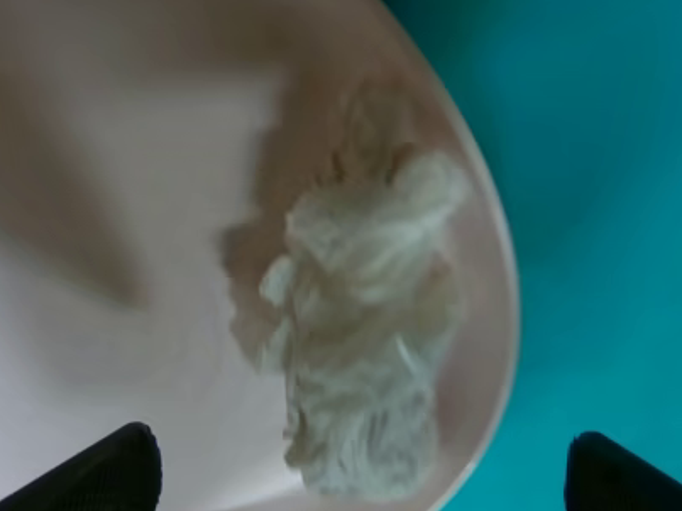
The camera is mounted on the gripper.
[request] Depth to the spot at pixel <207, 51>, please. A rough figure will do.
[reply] 3 inches
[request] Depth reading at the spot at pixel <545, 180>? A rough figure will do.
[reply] 4 inches
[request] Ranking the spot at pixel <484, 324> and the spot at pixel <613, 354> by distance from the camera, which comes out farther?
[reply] the spot at pixel <613, 354>
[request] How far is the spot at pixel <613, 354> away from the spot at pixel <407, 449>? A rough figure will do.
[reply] 2 inches
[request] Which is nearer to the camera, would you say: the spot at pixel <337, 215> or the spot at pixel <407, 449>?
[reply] the spot at pixel <337, 215>
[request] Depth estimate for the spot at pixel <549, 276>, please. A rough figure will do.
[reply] 4 inches
